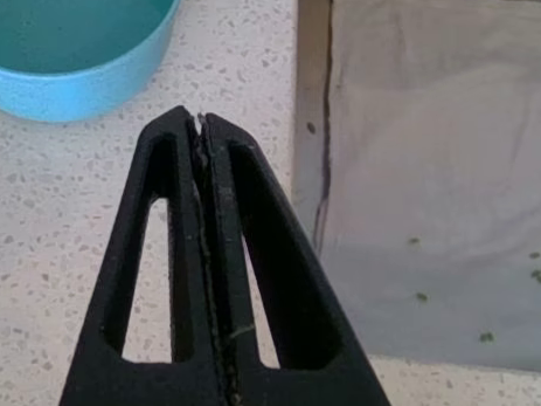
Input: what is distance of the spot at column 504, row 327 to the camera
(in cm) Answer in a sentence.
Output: The spot at column 504, row 327 sits 40.0 centimetres from the camera.
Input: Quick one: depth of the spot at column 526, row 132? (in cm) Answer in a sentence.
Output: The camera sees the spot at column 526, row 132 at a depth of 46.2 centimetres.
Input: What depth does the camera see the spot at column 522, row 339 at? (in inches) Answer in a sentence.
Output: The range from the camera to the spot at column 522, row 339 is 15.7 inches.
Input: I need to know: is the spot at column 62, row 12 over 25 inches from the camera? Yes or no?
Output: no
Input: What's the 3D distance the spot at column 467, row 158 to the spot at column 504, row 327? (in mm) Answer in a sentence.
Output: The distance of the spot at column 467, row 158 from the spot at column 504, row 327 is about 97 millimetres.
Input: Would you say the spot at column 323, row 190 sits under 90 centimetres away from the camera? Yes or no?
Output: yes
